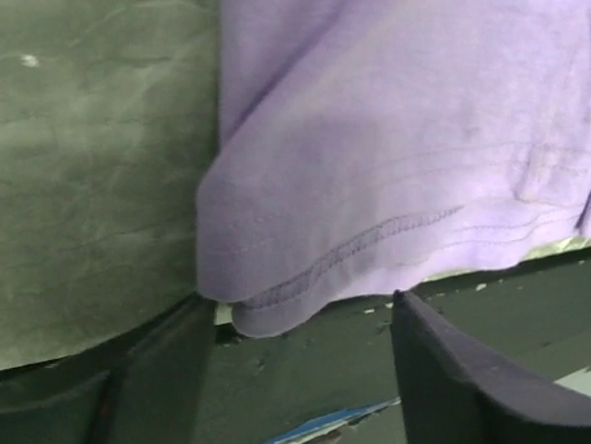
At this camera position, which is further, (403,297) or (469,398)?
(403,297)

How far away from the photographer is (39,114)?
101mm

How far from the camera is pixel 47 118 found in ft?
0.335

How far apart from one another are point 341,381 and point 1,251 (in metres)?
0.138

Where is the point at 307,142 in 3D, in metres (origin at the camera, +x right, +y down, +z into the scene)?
(0.003, -0.021, 0.133)

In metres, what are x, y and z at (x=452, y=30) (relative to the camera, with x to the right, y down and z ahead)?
(0.042, -0.051, 0.134)

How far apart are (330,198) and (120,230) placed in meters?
0.057

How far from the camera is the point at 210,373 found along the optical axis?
0.165 metres

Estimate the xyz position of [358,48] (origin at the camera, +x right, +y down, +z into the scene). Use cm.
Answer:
(1.5, -4.3, 12.5)

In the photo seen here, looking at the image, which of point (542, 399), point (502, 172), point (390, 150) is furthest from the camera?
point (502, 172)

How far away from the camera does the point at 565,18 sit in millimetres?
151

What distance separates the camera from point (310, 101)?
0.127 metres

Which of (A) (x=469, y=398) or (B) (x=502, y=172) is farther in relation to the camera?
(B) (x=502, y=172)

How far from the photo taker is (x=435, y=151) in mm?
158

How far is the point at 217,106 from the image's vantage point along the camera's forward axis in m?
0.117

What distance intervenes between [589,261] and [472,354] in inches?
8.14

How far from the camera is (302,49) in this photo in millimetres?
118

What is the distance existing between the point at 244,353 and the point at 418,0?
0.383 feet

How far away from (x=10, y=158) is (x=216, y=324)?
76mm

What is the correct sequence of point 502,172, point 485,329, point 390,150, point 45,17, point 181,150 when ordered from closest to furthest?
point 45,17
point 181,150
point 390,150
point 502,172
point 485,329

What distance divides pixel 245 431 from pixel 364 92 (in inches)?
5.31

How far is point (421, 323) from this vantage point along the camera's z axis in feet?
0.364

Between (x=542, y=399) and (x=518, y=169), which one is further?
(x=518, y=169)
